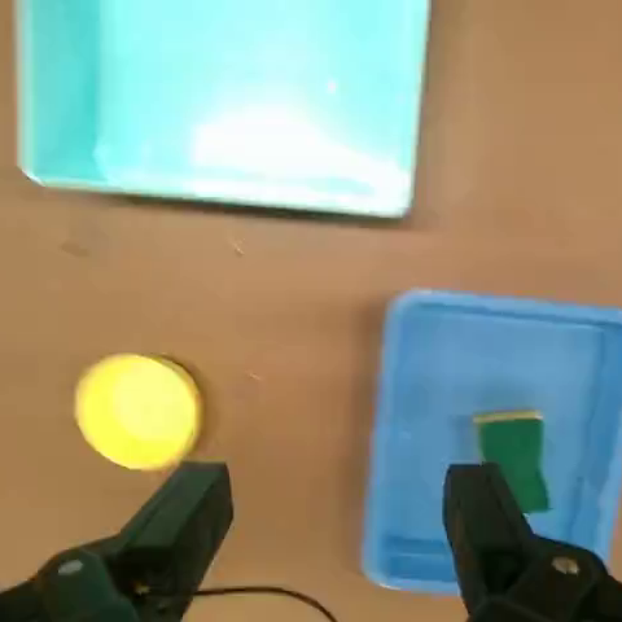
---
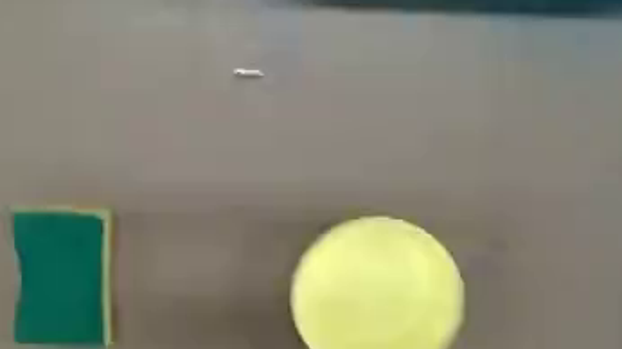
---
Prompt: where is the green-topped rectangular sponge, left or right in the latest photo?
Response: left

